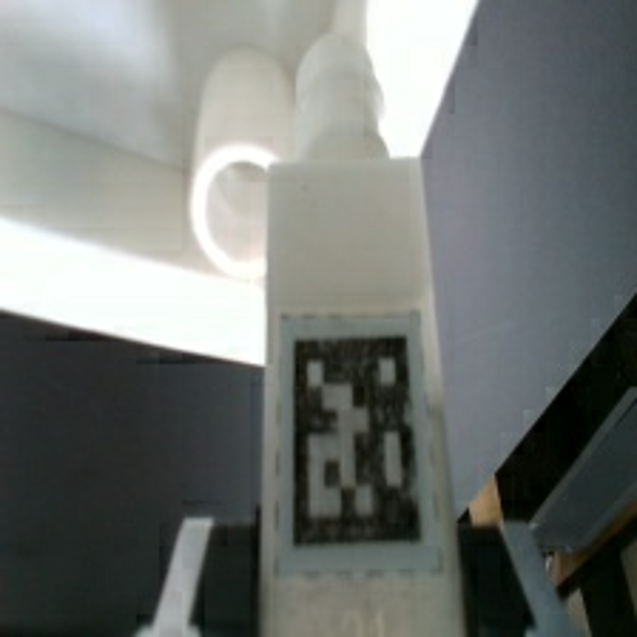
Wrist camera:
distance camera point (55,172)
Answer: Looks like 14.5 cm.
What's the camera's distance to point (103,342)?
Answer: About 20.8 cm.
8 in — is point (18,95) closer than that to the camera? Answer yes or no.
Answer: Yes.
